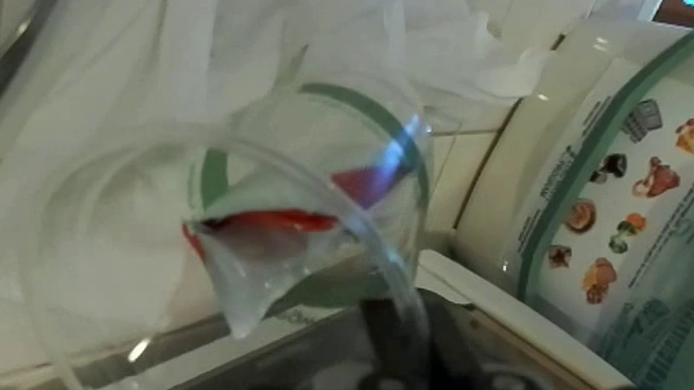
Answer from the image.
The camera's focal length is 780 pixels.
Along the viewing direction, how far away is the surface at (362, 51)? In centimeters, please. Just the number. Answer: 38
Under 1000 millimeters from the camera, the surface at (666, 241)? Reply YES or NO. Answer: YES.
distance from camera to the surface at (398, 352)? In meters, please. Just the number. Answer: 0.14
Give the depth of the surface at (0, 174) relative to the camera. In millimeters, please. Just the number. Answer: 287
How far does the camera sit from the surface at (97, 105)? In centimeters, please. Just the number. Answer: 30
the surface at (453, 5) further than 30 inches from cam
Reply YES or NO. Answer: NO.
